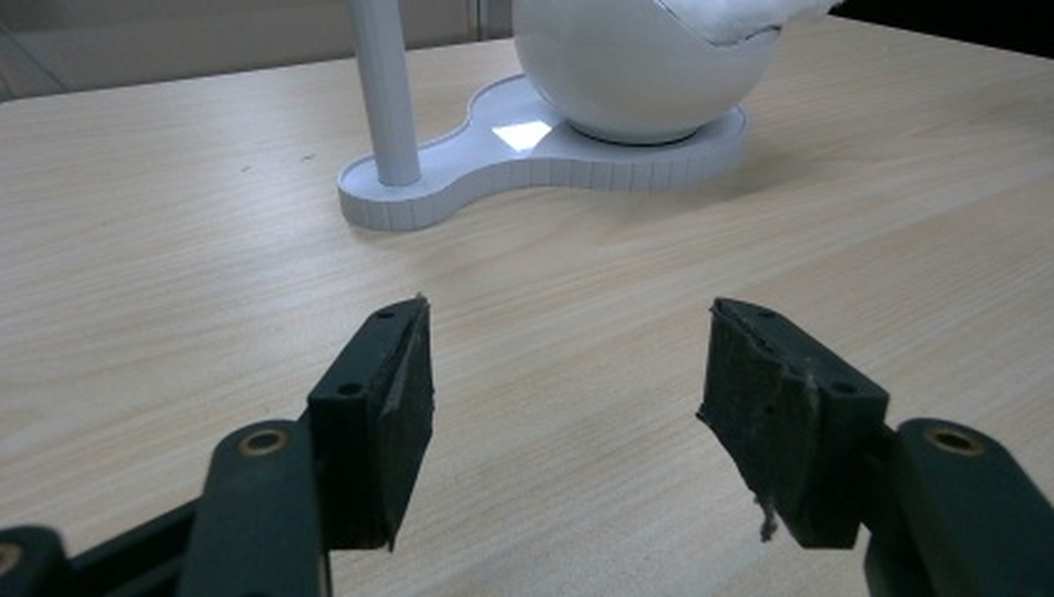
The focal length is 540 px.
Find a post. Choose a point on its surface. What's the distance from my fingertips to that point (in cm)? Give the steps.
Where the fingertips would meet: at (572, 334), depth ≈ 11.4 cm
Post: at (384, 85), depth ≈ 22.0 cm
Ahead = object depth - fingertip depth = 22.0 - 11.4 = 10.6 cm
Right of the fingertips ≈ -6.8 cm
Down from the fingertips ≈ -9.4 cm
Distance = √(ahead² + right² + down²) = √(10.6² + (-6.8)² + (-9.4)²) = 15.7 cm
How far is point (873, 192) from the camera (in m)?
0.27
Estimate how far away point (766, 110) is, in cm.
36.7
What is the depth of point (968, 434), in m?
0.06
